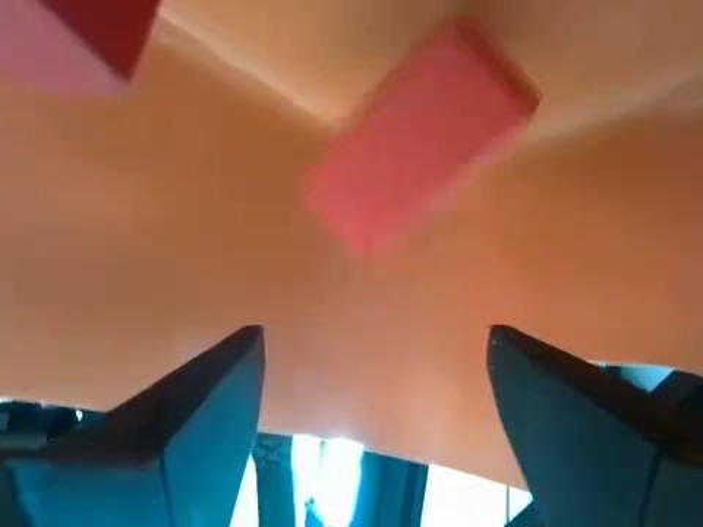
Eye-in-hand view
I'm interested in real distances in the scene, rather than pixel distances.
Question: Checking: how far is the spot at (233,87) from the spot at (548,473)?
Answer: 13.9 cm.

Question: How far are the spot at (229,97) and the spot at (207,431) from each other?
Answer: 11.8 cm.

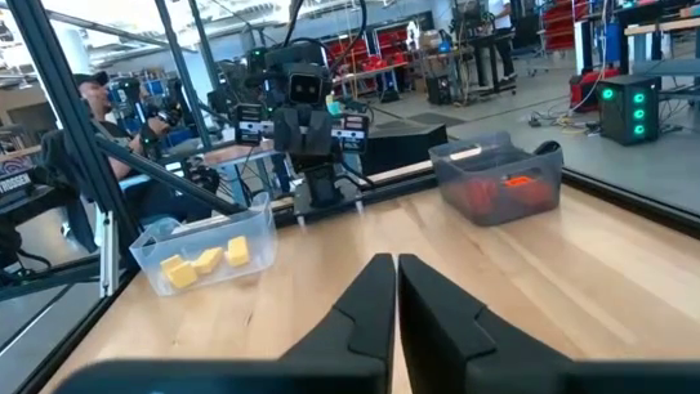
Question: Checking: how far is the spot at (518,46) from the spot at (273,21)?
Answer: 311.1 cm.

Question: How far are the spot at (81,344) and the spot at (690,384) from each other?
Answer: 61.8 cm.

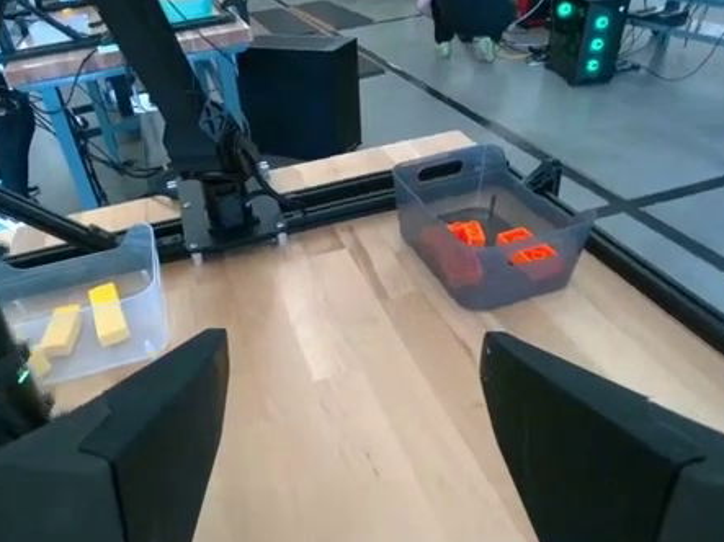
Question: Checking: how far is the spot at (561,59) from the spot at (656,141)?
Answer: 107.1 cm.

Question: How far are the spot at (329,366) and the spot at (187,386) from each other?
Answer: 40.2 cm.

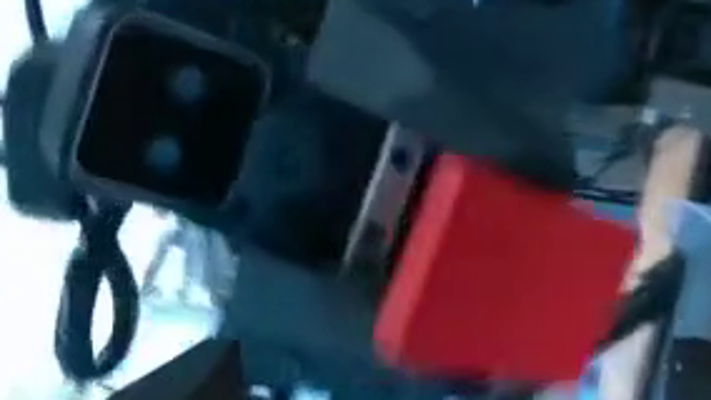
Question: Checking: how far is the spot at (444,206) from the spot at (321,316)?
Answer: 8.0 cm.

Question: How far are the spot at (341,283) and the spot at (306,126) from each other?
Answer: 4.1 cm.

